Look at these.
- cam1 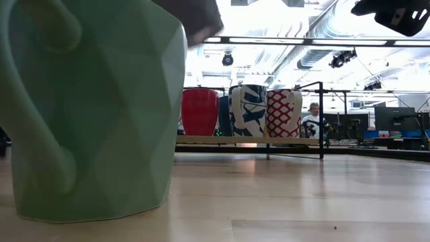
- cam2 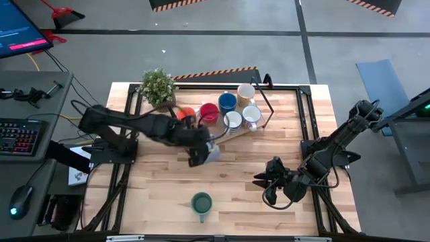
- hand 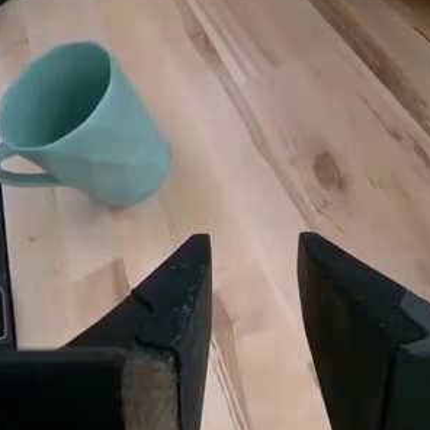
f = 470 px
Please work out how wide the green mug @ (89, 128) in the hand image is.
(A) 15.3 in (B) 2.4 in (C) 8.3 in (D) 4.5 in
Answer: (D) 4.5 in
